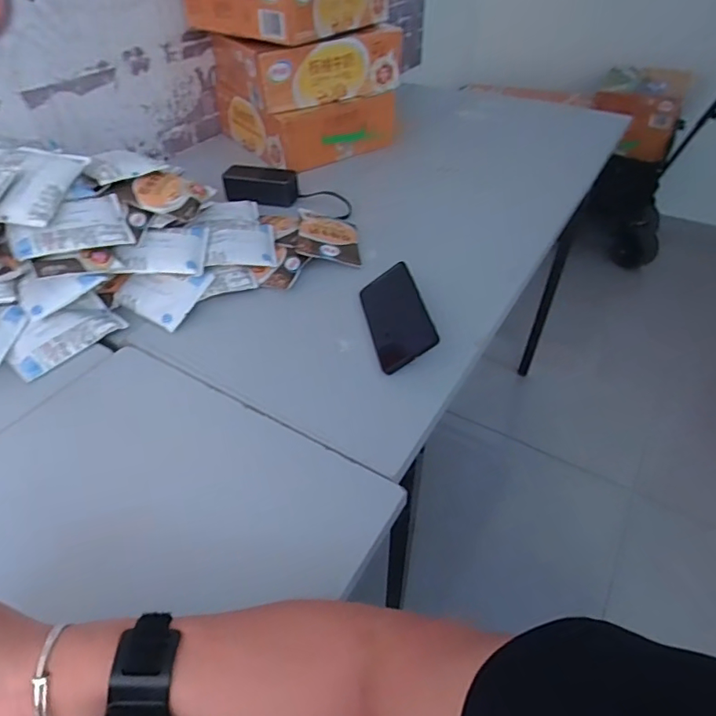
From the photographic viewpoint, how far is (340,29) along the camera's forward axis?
0.930 meters

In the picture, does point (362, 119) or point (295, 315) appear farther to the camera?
point (362, 119)

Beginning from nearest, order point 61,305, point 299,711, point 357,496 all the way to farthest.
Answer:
point 299,711 → point 357,496 → point 61,305

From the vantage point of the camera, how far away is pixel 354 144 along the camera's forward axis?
1.067 meters

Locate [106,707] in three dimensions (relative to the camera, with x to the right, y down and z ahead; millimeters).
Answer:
(-150, 209, 296)

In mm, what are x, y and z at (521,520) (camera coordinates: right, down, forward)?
(509, 507, 1544)

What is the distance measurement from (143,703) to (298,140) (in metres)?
0.919

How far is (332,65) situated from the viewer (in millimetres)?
948

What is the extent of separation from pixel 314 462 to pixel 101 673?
0.258m

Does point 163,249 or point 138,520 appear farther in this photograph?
point 163,249

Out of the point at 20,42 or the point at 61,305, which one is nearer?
the point at 61,305

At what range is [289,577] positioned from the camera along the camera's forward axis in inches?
20.08

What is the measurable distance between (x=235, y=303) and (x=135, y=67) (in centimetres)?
58.2

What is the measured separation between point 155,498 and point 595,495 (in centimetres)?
126.5

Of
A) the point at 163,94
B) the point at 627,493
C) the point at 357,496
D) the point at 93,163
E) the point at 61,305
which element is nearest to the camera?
the point at 357,496

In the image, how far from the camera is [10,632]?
1.014 ft

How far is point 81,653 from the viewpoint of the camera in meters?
0.306

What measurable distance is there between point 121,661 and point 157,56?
3.423ft

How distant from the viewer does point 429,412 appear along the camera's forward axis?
55.9cm

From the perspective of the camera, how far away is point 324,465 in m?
0.516

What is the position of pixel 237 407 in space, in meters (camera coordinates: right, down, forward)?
(-0.135, 0.056, 0.554)

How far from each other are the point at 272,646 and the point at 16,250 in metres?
0.536

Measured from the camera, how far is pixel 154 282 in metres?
0.669
